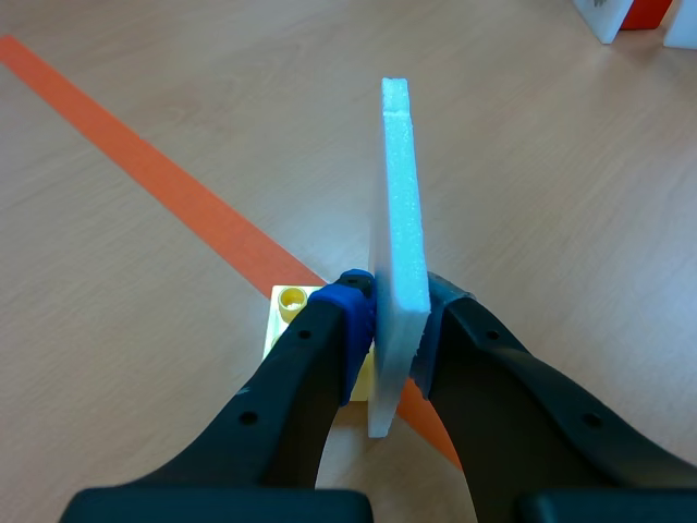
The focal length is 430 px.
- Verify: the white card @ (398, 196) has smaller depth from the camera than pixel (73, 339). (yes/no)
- Yes
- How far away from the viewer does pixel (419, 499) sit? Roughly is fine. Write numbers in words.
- Twelve centimetres
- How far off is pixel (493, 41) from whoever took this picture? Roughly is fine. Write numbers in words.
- Twenty-five centimetres
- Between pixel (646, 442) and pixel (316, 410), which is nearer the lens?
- Pixel (646, 442)
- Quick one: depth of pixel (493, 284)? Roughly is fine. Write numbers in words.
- Fifteen centimetres
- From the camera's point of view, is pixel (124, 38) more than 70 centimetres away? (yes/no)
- No
